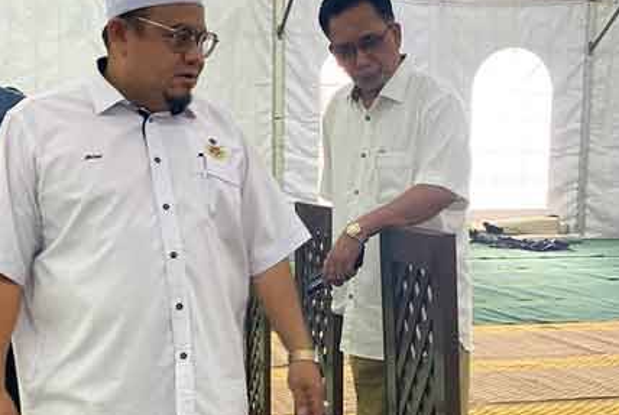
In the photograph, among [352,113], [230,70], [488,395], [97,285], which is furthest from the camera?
[230,70]

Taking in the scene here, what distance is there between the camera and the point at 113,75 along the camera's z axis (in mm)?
1775

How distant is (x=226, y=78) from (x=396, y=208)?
32.1 feet

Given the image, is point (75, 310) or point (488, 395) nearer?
point (75, 310)

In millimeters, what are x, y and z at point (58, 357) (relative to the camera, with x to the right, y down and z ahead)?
(-405, 243, 1713)

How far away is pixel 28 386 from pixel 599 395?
3893 millimetres

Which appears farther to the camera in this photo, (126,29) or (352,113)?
(352,113)

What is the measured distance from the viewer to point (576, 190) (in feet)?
44.0

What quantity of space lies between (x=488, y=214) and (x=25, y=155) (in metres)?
14.8

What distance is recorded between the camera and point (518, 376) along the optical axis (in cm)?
555

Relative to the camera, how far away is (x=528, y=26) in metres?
13.0

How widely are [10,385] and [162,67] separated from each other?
4.84 feet

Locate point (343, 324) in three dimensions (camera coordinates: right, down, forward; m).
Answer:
(0.09, 0.30, 2.73)

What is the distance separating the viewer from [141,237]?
1715 mm

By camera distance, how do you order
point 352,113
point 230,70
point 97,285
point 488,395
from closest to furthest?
point 97,285
point 352,113
point 488,395
point 230,70

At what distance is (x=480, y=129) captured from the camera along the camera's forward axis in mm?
22008

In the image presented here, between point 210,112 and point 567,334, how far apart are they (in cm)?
536

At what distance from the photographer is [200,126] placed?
1.83 m

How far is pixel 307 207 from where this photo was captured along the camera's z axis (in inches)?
133

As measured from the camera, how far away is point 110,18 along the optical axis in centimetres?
174

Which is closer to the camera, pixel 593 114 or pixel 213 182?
pixel 213 182

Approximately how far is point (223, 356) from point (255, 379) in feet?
7.08

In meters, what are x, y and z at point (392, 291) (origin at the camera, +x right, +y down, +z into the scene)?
(0.18, 0.18, 2.30)
